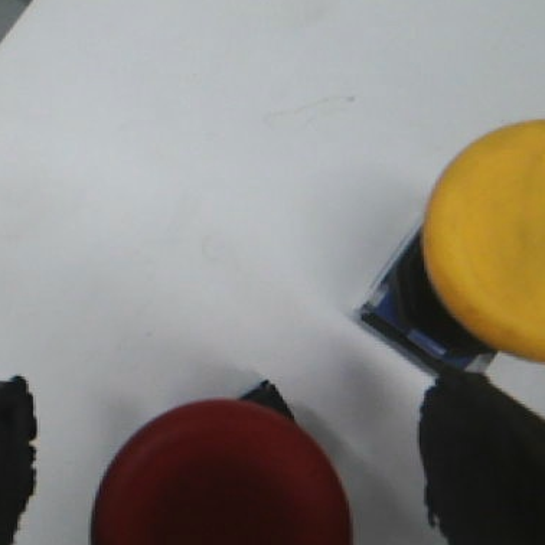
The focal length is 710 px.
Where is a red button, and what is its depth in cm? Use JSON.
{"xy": [219, 537], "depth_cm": 10.3}
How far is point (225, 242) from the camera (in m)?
0.19
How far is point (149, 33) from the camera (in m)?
0.20
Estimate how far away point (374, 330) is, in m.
0.18
